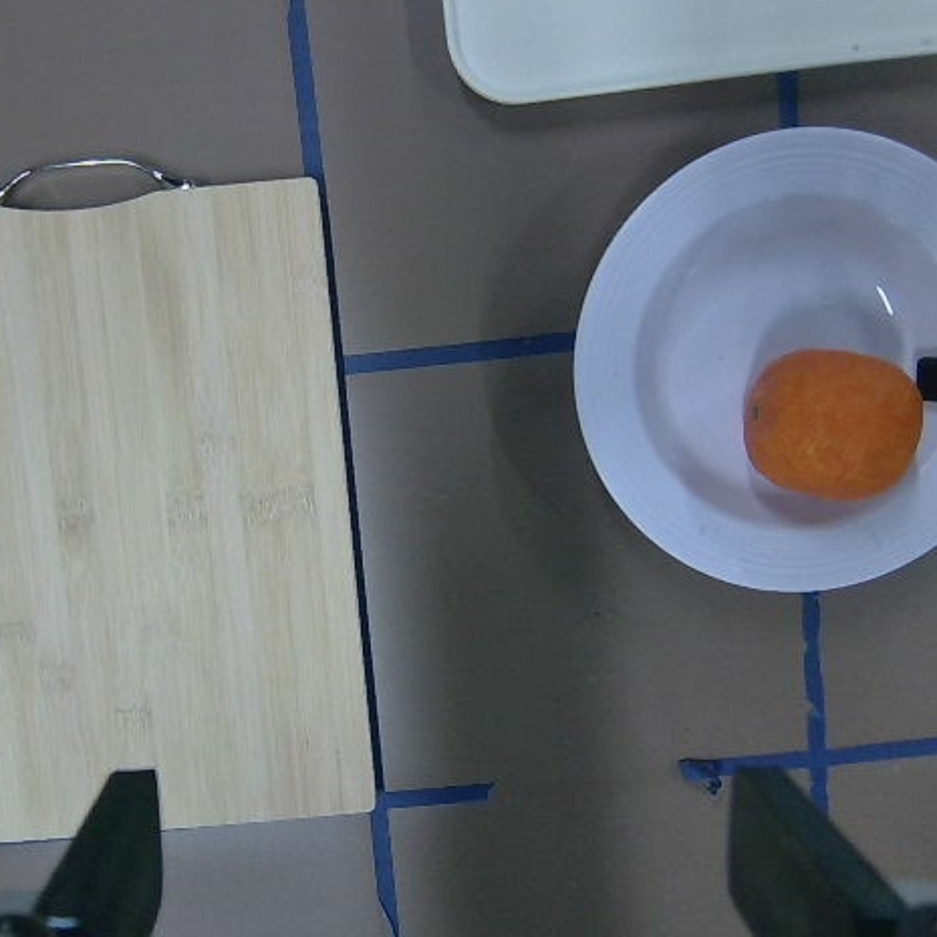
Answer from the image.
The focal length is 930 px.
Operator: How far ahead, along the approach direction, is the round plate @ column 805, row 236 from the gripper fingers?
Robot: 323 mm
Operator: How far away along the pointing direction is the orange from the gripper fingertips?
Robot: 270 mm
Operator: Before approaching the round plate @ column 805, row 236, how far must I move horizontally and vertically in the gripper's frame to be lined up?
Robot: 204 mm to the right, 132 mm up
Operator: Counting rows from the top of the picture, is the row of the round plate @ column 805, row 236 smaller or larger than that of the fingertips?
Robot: smaller
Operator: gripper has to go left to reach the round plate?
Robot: no
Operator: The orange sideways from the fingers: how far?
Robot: 196 mm to the right
